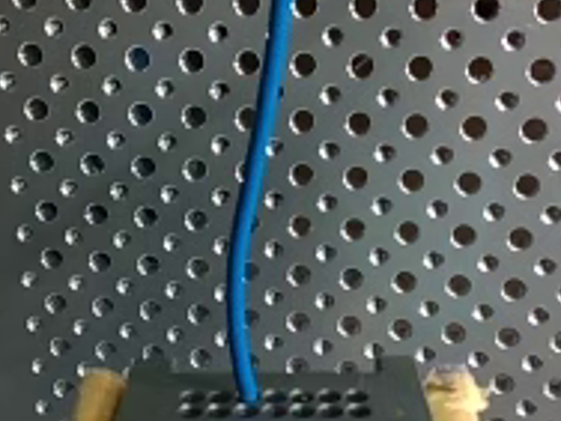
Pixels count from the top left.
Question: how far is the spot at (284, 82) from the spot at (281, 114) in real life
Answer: About 1.2cm

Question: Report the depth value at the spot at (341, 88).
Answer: About 31.1cm

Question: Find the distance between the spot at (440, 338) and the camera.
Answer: About 34.5cm

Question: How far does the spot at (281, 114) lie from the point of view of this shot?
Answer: About 32.1cm

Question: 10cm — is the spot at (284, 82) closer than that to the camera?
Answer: No

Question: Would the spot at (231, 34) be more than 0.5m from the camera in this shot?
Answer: No

